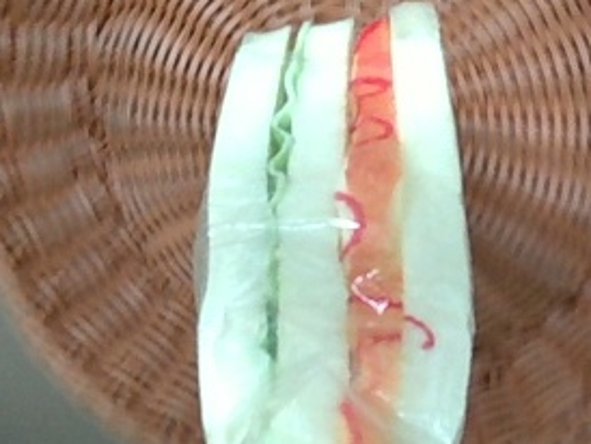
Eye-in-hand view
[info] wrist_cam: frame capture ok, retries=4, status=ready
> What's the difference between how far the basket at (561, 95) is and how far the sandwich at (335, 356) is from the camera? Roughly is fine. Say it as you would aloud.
fifteen centimetres
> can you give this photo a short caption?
a packaged sandwich on brown wicker
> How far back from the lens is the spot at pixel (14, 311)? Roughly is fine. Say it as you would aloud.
thirty-four centimetres
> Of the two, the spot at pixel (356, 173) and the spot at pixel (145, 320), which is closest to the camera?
the spot at pixel (356, 173)
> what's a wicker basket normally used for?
holding or carrying things
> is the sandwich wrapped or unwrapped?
wrapped in clear plastic
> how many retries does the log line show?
the log line shows 4 retries.
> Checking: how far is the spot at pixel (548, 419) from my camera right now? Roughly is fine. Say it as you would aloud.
twenty-nine centimetres
